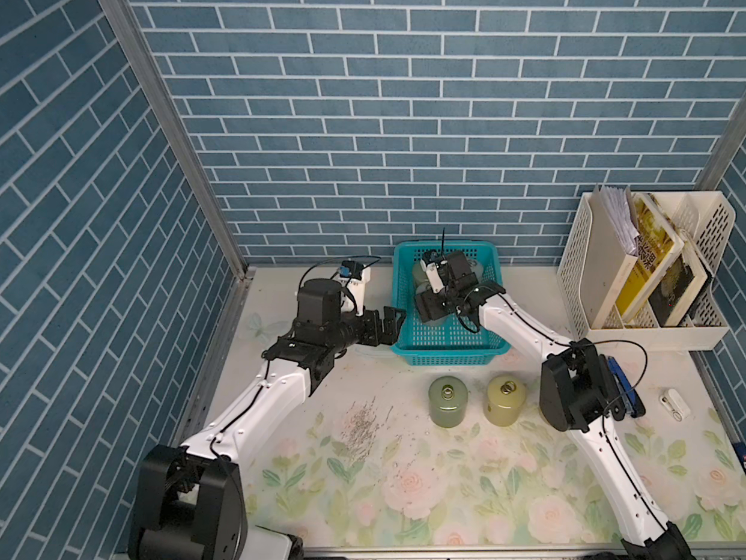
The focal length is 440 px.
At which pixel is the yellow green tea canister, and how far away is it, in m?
(447, 393), 0.884 m
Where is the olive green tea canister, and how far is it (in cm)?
(503, 405), 88.7 cm
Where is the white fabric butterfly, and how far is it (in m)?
(254, 321), 1.121 m
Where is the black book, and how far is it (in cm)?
(675, 292), 100.3 cm
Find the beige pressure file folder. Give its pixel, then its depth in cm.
(606, 260), 83.4 cm
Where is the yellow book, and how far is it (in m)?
(659, 242), 0.945 m
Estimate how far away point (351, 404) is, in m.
0.969
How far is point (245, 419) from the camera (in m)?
0.499
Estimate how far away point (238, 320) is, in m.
1.124
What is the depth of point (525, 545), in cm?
81.0
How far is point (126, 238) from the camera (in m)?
0.815
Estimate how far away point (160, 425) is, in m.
0.907
